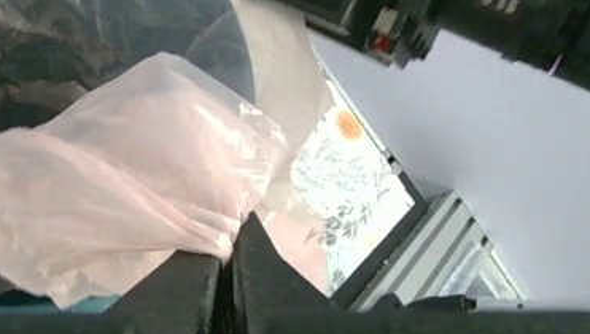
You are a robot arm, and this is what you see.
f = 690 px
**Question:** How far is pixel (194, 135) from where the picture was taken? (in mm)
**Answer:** 128 millimetres

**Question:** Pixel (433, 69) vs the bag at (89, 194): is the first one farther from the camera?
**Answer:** yes

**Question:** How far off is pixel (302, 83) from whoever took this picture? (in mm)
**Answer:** 312 millimetres

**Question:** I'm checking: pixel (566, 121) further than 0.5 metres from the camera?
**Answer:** yes

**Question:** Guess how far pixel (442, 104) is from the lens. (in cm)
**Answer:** 86 centimetres

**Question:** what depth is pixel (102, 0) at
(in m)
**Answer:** 0.36 metres

